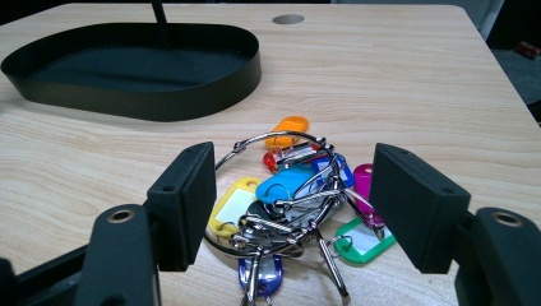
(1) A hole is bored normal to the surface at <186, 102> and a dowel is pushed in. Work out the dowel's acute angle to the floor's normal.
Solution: 87 deg.
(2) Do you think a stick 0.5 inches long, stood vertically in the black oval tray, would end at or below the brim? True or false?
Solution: True.
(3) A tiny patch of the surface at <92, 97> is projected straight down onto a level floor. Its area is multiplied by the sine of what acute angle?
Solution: 0 deg.
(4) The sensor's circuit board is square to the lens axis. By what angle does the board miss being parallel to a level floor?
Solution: 47 deg.
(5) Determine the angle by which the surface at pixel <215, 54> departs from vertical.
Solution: 86 deg.
